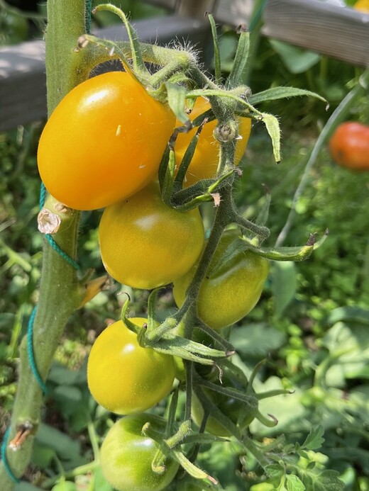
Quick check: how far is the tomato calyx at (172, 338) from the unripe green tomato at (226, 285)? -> 2 centimeters
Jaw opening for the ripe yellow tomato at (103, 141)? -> 4 centimeters
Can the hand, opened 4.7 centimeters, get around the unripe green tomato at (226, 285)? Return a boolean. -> true
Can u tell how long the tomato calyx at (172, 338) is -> 3 centimeters
